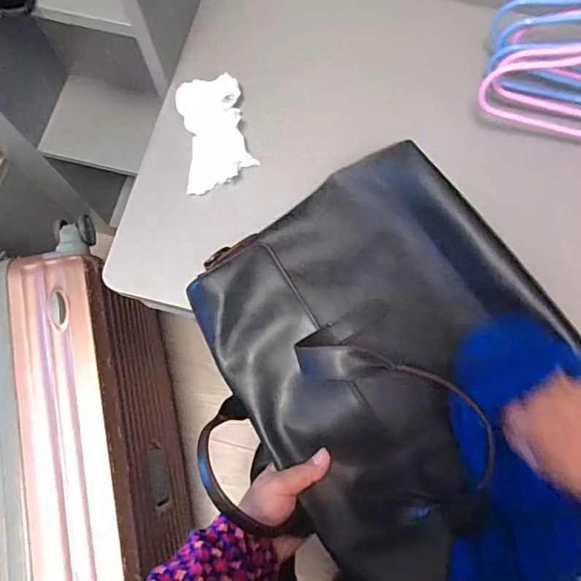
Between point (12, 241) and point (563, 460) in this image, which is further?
point (12, 241)

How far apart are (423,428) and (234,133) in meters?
0.382

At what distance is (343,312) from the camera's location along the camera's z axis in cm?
51.4

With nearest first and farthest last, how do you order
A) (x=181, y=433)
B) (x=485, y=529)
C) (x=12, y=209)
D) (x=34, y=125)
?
(x=485, y=529)
(x=34, y=125)
(x=12, y=209)
(x=181, y=433)

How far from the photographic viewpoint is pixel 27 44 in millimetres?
840

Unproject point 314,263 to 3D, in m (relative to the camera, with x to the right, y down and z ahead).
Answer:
(0.025, -0.028, 0.512)

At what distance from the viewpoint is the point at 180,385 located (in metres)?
1.264

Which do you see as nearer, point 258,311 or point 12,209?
point 258,311

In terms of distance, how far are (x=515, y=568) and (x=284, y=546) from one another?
20.5 centimetres

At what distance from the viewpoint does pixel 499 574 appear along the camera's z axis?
43.7cm

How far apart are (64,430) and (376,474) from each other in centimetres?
53.2

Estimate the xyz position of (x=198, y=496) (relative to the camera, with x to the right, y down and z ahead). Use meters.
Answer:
(-0.232, 0.519, 1.240)

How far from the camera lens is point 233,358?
1.644 feet

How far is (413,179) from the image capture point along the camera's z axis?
50.0 centimetres

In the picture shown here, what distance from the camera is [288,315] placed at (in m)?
0.505

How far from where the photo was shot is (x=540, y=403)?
16.04 inches

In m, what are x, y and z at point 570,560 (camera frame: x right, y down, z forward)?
(0.241, 0.233, 0.424)

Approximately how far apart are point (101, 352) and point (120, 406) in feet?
0.323

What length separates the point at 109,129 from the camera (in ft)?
3.363

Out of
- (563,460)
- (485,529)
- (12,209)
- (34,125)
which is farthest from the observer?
(12,209)

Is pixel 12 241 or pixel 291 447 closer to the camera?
pixel 291 447

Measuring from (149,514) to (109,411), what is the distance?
0.713ft

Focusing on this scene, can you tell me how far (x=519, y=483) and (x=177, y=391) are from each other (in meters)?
0.960
